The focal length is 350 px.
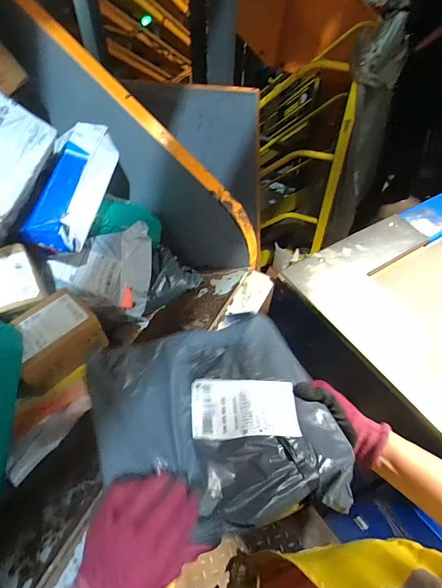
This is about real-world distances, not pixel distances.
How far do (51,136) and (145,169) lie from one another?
217 millimetres

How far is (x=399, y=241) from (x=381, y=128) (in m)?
1.082

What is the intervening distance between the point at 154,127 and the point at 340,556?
2.262 ft

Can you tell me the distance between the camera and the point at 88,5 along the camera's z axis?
220.1cm

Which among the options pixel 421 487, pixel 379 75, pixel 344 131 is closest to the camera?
pixel 421 487

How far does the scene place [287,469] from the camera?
1.211 ft

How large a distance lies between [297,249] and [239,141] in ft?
2.203

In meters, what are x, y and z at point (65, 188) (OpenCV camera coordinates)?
(-0.270, -0.183, 0.596)

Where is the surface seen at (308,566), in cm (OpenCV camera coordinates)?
(7.5, 23.3, 29.5)

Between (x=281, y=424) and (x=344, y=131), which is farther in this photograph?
(x=344, y=131)

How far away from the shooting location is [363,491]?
762 millimetres

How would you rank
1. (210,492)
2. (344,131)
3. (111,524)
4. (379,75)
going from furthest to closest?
(379,75), (344,131), (210,492), (111,524)

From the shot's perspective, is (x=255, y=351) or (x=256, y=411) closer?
(x=256, y=411)

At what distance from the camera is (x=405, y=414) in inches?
22.86

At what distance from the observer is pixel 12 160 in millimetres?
524

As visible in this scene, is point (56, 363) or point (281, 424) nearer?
point (281, 424)

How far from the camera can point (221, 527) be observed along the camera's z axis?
1.061 feet

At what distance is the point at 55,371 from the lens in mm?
573

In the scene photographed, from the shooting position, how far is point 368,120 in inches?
58.33

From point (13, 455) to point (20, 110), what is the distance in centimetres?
56.3

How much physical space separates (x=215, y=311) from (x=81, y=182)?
35.0 cm

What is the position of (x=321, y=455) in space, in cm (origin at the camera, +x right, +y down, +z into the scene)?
(11.2, 17.9, 38.2)

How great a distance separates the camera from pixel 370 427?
0.441 m
